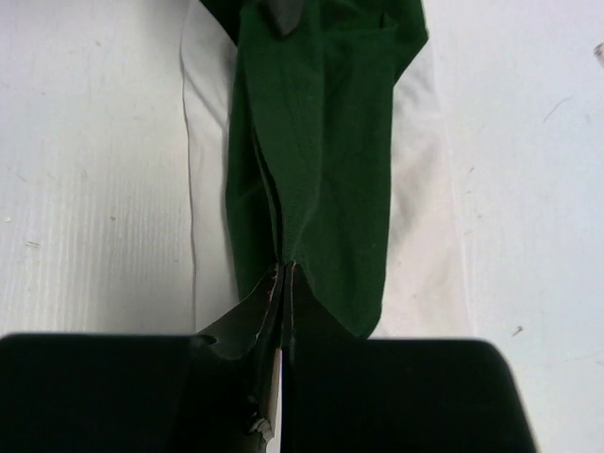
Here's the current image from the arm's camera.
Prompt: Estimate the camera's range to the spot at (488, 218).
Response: The range from the camera to the spot at (488, 218) is 28.0 centimetres.

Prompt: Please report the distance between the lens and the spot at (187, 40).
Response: In this image, the depth of the spot at (187, 40) is roughly 24.5 centimetres.

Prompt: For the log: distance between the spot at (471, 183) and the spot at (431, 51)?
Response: The estimated distance from the spot at (431, 51) to the spot at (471, 183) is 10.1 centimetres.

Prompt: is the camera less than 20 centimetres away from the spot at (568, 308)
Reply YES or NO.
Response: NO

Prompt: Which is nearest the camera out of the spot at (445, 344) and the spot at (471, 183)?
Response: Looking at the spot at (445, 344) and the spot at (471, 183), what sits nearer the lens is the spot at (445, 344).

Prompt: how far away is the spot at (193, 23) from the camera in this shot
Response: From the viewpoint of this photo, the spot at (193, 23) is 24.5 centimetres away.

